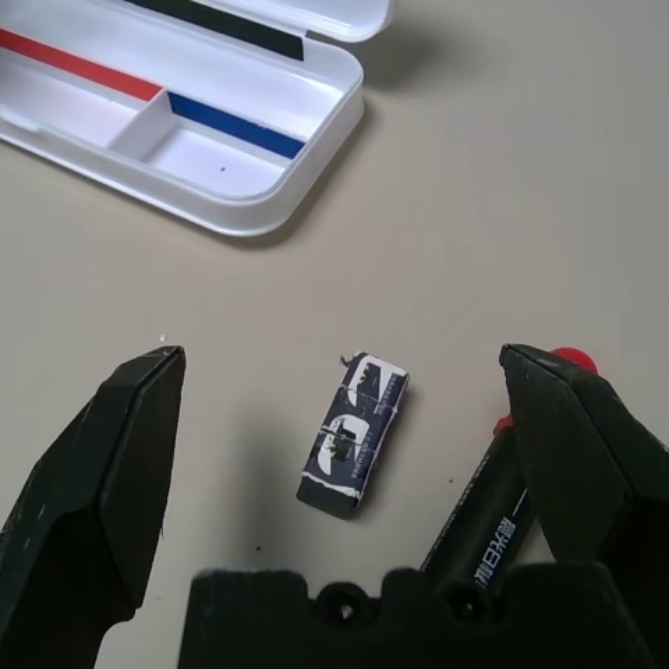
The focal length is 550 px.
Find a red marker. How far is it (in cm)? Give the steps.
Pixel: (499, 487)
Endpoints: (462, 498), (526, 531)
Size in pixels = sqrt((526 - 462)^2 + (531 - 498)^2) = 72 px
Actual size ≈ 1.7 cm
Depth = focal length * actual size / size in pixels = 550 * 1.7 / 72 = 13.0 cm
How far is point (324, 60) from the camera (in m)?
0.213
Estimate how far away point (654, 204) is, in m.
0.192
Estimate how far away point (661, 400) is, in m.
0.161
